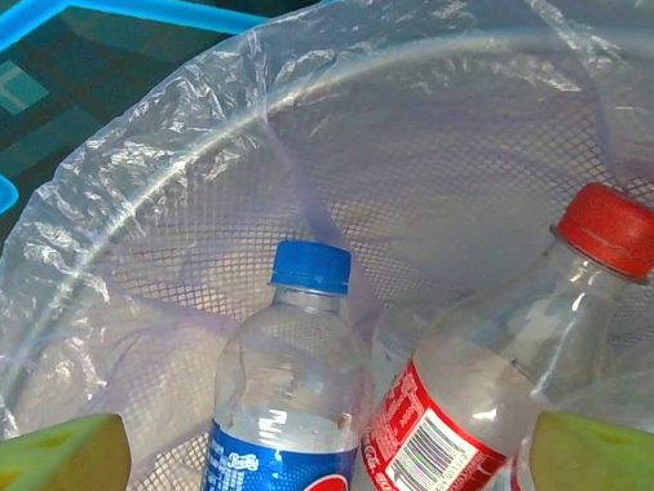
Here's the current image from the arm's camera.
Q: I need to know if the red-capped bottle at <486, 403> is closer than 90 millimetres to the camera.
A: No
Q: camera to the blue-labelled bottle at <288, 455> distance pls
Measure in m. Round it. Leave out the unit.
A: 0.17
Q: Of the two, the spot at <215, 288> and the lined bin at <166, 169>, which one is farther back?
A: spot at <215, 288>
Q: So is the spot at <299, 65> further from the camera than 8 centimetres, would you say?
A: Yes
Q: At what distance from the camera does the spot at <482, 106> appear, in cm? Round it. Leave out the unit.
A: 15
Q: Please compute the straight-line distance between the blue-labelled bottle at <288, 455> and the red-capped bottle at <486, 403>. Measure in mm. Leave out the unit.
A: 67
